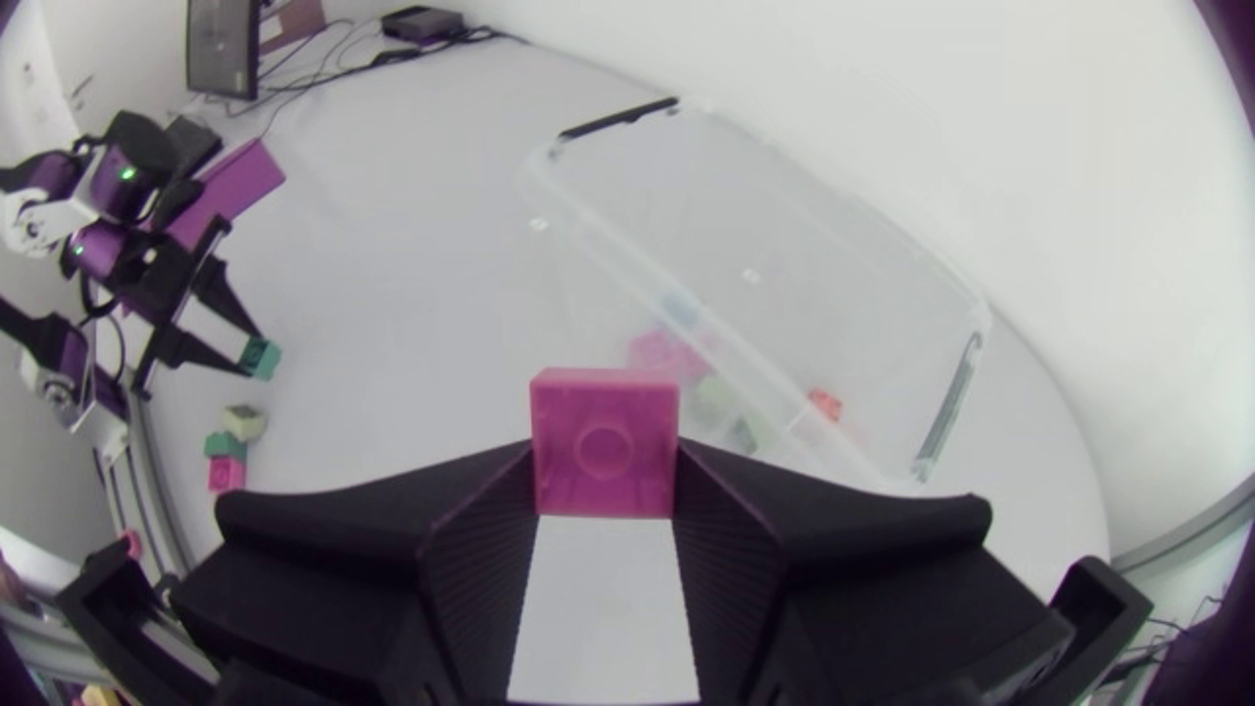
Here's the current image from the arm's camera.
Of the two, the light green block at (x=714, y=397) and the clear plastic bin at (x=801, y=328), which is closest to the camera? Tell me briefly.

The light green block, by the look of it.

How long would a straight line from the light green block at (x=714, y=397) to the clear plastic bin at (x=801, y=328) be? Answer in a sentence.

It comes to 16.2 cm.

